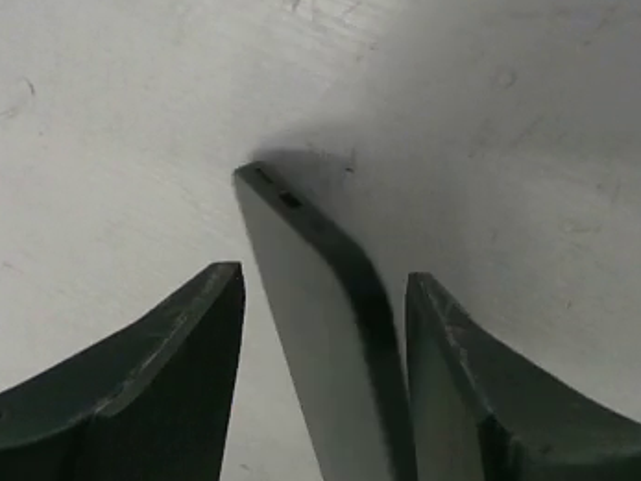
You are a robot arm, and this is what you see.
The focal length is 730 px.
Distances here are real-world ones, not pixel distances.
Operator: Distance, point (285, 12) to point (305, 93)? Use a full sentence.
Robot: Point (305, 93) lies at a distance from point (285, 12) of about 2.1 centimeters.
Operator: How much more depth does point (558, 345) have than point (531, 400)? Use a full sentence.
Robot: The depth of point (558, 345) minus the depth of point (531, 400) comes out to 11.5 centimeters.
Operator: What is the depth value of point (305, 93)? Use a full sentence.
Robot: The depth of point (305, 93) is 18.0 centimeters.
Operator: Camera distance of point (285, 12)? Use a full sentence.
Robot: The range from the camera to point (285, 12) is 16.9 centimeters.
Operator: i need the depth for point (69, 419)
Use a full sentence.
Robot: The depth of point (69, 419) is 7.5 centimeters.
